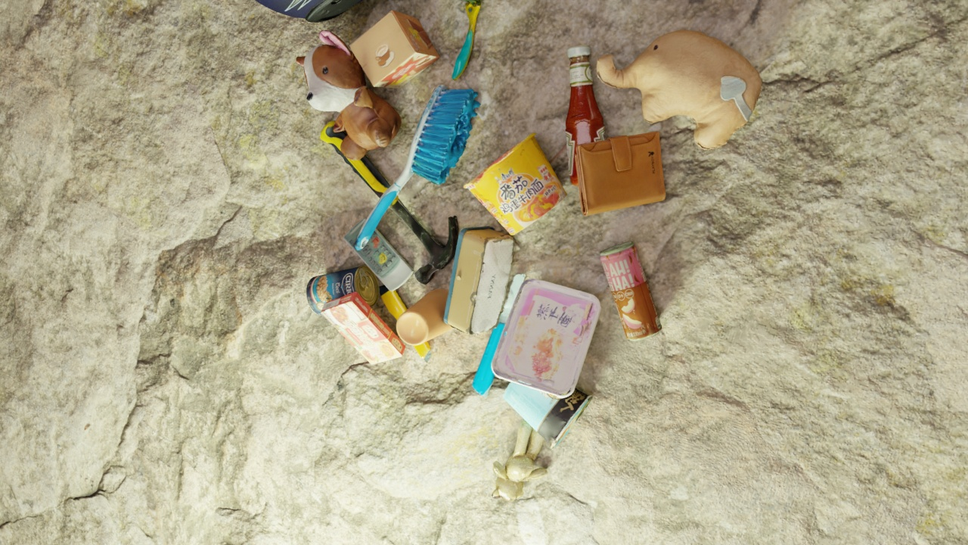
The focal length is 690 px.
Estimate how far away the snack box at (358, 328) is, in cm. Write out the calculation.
Opposite edges: (336, 299), (392, 359)
True size parallel to the image plane ~ 14.7 cm
Size in pixels = sqrt((392 - 336)**2 + (359 - 299)**2) = 82 px
Depth = focal length * true size / size in pixels = 690 * 14.7 / 82 = 123.7 cm
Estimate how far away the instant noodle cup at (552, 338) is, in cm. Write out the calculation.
Opposite edges: (562, 285), (530, 387)
True size parallel to the image plane ~ 17.0 cm
Size in pixels = sqrt((562 - 530)**2 + (387 - 285)**2) = 107 px
Depth = focal length * true size / size in pixels = 690 * 17.0 / 107 = 109.6 cm
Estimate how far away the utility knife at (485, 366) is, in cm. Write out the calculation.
Opposite edges: (518, 273), (478, 394)
True size parallel to the image plane ~ 21.7 cm
Size in pixels = sqrt((518 - 478)**2 + (394 - 273)**2) = 127 px
Depth = focal length * true size / size in pixels = 690 * 21.7 / 127 = 117.9 cm
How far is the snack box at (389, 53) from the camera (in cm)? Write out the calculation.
Opposite edges: (363, 70), (425, 30)
True size parallel to the image plane ~ 11.9 cm
Size in pixels = sqrt((425 - 363)**2 + (70 - 30)**2) = 74 px
Depth = focal length * true size / size in pixels = 690 * 11.9 / 74 = 111.0 cm
